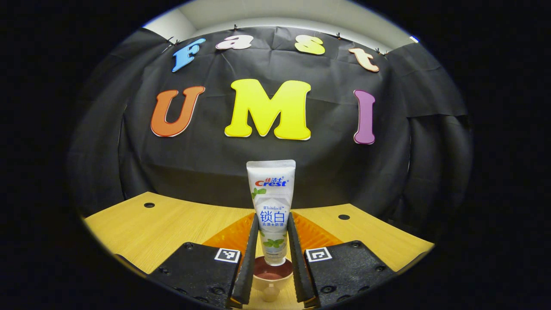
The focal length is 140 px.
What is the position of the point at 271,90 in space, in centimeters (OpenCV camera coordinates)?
(-1.2, -32.8, 53.0)

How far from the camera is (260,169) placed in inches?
4.47

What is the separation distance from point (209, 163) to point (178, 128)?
235 millimetres

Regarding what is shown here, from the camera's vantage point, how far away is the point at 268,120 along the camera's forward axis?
535 millimetres

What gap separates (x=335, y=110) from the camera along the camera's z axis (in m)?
0.535

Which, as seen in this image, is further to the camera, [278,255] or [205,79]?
[205,79]

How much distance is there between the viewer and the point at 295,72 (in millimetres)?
532

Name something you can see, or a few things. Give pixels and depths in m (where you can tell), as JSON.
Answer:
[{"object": "toothpaste", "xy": [271, 206], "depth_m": 0.119}, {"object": "open cup", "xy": [271, 275]}]

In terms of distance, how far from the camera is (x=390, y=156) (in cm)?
48.5

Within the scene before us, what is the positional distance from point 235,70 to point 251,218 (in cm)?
67.5

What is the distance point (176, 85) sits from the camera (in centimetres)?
47.1

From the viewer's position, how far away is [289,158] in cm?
54.6

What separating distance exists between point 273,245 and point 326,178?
19.52 inches

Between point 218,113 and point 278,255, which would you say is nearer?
point 278,255

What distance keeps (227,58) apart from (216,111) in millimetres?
357

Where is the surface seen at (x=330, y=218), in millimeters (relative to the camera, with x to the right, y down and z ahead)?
(228, 278, 472)

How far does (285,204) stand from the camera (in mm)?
118
